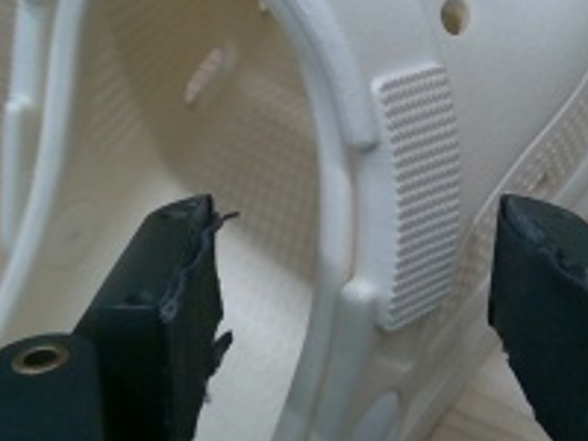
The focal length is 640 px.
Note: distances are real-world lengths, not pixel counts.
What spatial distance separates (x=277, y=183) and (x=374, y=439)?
0.303 feet

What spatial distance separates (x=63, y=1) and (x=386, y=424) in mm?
100

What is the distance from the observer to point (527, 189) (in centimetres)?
10.8

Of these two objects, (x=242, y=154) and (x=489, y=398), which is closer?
(x=489, y=398)

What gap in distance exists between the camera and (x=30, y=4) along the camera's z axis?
0.396ft

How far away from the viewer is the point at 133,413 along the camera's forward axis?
0.240 feet

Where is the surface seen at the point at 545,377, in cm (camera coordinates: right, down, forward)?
(3.3, 2.1, 8.3)

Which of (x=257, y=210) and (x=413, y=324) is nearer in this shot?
(x=413, y=324)

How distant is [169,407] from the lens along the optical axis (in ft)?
0.240

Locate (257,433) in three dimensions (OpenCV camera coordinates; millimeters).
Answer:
(-9, 55, 165)

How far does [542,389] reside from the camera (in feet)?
0.274

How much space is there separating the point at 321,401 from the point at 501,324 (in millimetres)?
32

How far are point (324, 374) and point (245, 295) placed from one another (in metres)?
0.078

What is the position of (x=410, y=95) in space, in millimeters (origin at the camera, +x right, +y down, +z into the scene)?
(17, -19, 95)

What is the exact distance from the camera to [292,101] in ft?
0.662

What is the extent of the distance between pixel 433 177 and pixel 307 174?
94 mm

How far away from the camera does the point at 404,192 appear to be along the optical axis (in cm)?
9.6

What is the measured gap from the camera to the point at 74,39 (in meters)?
0.127

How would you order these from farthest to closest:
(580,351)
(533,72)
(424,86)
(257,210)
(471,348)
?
(257,210), (471,348), (533,72), (424,86), (580,351)

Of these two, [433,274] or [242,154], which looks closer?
[433,274]

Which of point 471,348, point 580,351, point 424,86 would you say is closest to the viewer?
point 580,351

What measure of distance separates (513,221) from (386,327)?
26 millimetres

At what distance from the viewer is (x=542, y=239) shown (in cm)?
8.3
